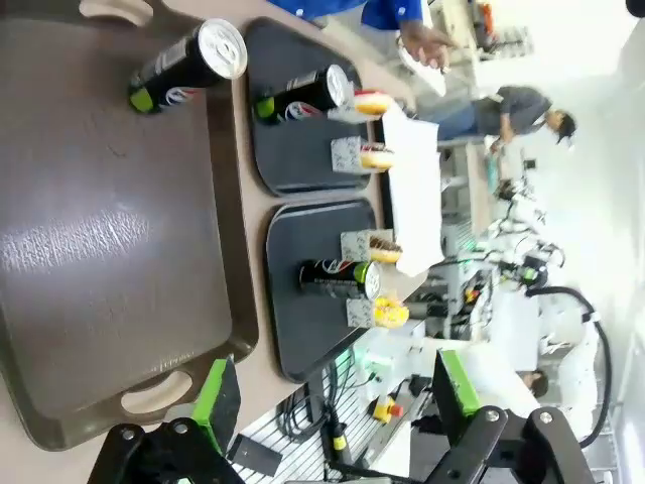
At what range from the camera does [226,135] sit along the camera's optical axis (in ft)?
1.270

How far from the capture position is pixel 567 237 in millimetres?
3468

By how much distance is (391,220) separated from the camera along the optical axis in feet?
2.576

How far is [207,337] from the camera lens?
38.2cm

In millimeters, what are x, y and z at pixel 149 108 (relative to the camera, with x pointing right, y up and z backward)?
(-162, 130, -301)

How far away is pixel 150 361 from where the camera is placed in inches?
12.62

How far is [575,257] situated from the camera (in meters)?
3.457

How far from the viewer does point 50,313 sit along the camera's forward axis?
0.787ft

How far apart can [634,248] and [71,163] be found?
179.68 inches

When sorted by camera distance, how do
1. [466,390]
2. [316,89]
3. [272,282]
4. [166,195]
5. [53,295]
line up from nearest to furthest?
[466,390], [53,295], [166,195], [316,89], [272,282]

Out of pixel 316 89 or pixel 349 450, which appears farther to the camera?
pixel 349 450

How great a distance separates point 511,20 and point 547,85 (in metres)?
0.782

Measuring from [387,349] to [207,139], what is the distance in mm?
913

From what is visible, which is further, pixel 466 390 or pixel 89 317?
pixel 89 317

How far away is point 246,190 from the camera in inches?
17.50

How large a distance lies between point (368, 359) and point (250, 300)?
2.409 feet

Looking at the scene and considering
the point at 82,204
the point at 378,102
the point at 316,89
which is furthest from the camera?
the point at 378,102

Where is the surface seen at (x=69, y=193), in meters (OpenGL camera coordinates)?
(-0.215, 0.046, -0.256)

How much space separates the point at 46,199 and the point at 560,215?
14.256 ft

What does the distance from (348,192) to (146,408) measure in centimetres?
48.8

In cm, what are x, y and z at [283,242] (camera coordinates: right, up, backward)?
(-5.3, 0.6, -50.2)

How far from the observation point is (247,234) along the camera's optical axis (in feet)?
1.459

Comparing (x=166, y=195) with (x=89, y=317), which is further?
(x=166, y=195)
